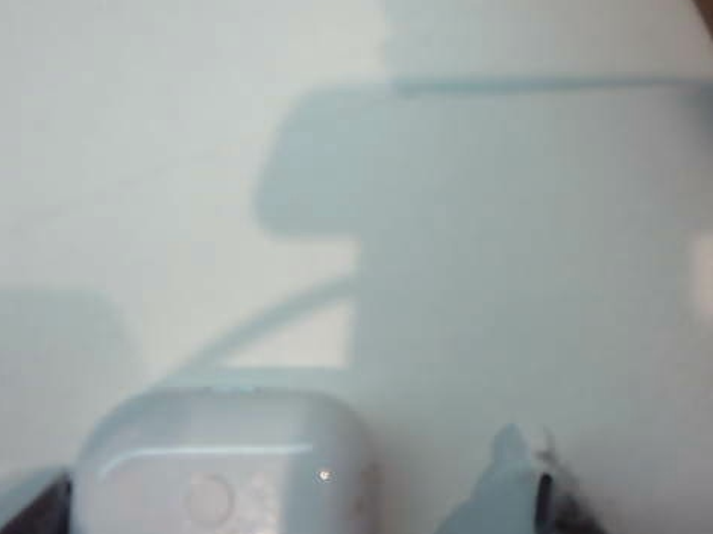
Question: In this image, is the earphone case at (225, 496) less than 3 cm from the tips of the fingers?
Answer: Yes

